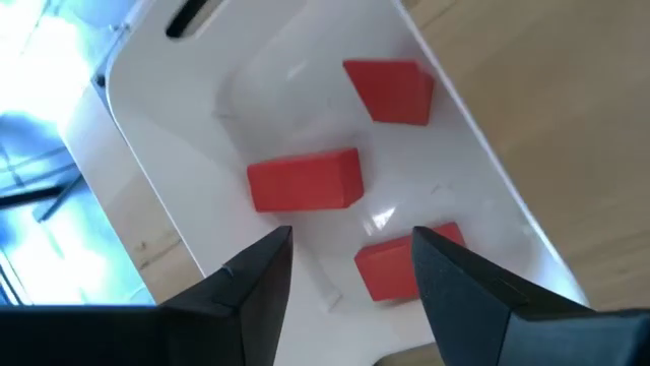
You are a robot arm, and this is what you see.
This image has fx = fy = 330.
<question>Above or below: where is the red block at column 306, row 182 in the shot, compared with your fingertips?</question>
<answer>Above</answer>
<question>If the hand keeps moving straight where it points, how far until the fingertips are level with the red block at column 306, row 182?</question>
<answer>About 7.6 centimetres</answer>
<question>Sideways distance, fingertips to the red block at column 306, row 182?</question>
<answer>Left 2.2 centimetres</answer>
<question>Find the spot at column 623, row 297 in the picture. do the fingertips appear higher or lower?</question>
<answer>Higher</answer>
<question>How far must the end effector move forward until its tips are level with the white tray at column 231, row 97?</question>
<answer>About 13.8 centimetres</answer>
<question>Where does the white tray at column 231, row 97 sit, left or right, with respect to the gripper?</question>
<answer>Left</answer>
